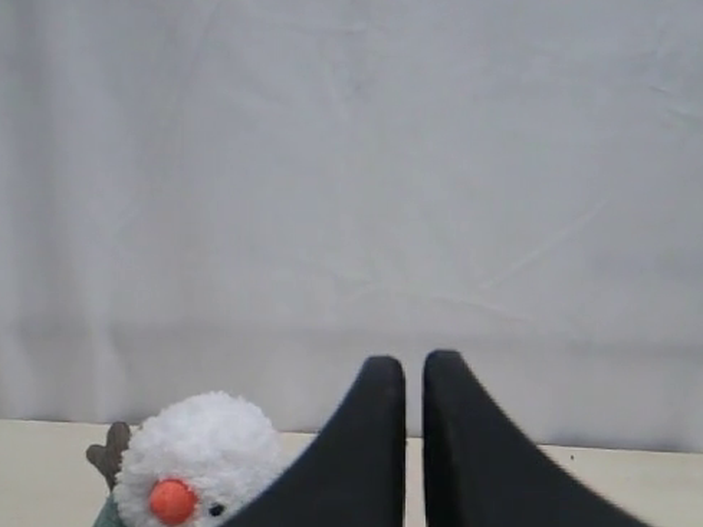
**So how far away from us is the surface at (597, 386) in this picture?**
768 mm

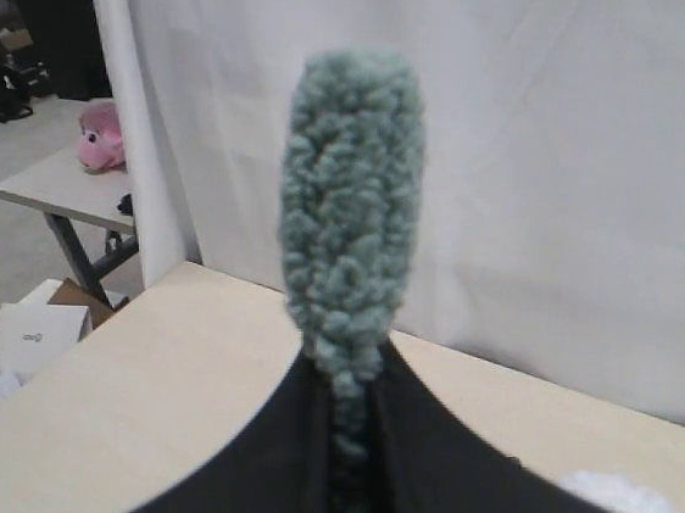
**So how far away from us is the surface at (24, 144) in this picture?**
3347 mm

